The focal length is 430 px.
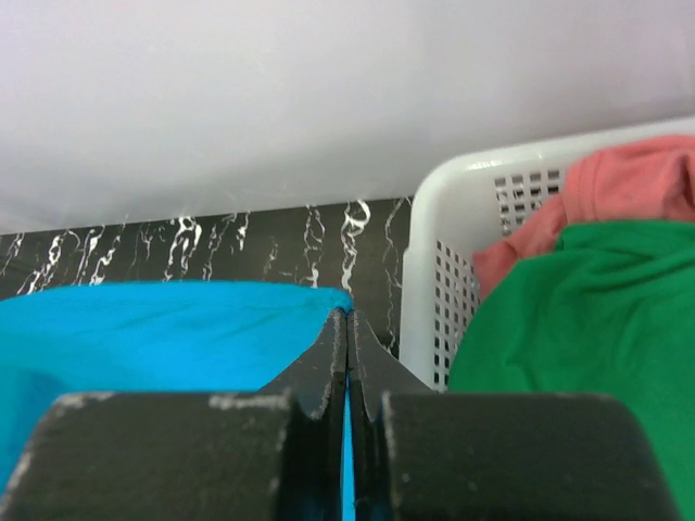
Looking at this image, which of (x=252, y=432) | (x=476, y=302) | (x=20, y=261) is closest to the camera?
(x=252, y=432)

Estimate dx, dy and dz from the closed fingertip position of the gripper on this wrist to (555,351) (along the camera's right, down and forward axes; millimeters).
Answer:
(112, 27, 79)

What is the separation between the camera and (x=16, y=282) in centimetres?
59.5

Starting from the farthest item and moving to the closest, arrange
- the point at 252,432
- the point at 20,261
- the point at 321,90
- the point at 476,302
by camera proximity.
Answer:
the point at 20,261, the point at 476,302, the point at 321,90, the point at 252,432

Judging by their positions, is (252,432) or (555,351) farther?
(555,351)

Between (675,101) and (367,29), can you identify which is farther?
(675,101)

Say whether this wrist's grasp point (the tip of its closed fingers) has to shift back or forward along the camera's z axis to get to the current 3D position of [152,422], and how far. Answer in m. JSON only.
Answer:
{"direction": "back", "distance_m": 0.116}

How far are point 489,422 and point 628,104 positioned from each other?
0.957ft

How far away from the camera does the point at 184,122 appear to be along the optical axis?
1.044ft

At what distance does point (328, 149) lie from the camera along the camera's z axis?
0.335 m

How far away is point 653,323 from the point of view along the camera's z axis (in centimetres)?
20.6

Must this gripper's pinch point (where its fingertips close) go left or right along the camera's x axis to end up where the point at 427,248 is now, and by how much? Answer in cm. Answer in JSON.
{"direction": "right", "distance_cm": 4.8}

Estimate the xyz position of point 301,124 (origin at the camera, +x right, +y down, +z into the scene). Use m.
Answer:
(-0.037, -0.102, 0.307)

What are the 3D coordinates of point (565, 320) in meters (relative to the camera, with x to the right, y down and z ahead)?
(0.115, 0.030, 0.229)

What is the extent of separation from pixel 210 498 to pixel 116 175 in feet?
1.495

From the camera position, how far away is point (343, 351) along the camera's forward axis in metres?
0.105

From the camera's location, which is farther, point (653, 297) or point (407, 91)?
point (407, 91)

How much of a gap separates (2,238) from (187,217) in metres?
0.371

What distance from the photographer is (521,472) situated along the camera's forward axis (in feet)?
0.099

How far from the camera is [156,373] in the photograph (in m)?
0.263

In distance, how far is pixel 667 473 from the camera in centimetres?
17.6

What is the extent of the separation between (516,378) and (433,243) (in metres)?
0.092

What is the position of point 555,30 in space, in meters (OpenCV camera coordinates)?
(0.102, -0.118, 0.212)

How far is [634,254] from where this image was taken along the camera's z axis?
213 millimetres

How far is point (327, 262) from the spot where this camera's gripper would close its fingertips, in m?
0.261

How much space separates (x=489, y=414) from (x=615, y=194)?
0.750ft

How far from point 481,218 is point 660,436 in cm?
16.2
